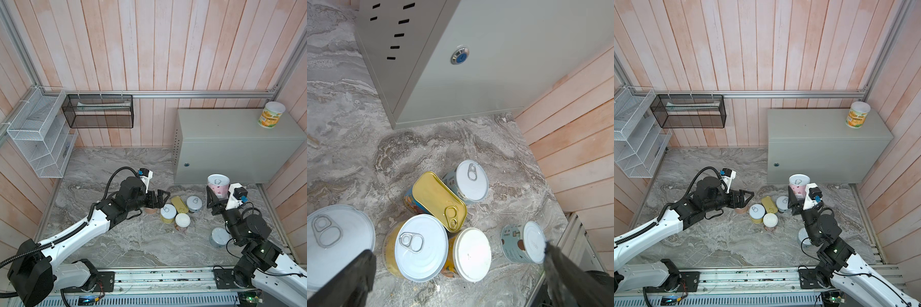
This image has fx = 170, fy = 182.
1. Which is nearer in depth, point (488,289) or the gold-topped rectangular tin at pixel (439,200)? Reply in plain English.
The gold-topped rectangular tin at pixel (439,200) is nearer the lens.
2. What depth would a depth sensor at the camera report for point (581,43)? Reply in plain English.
Close to 402 mm.
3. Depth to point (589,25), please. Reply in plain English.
It's about 344 mm away.
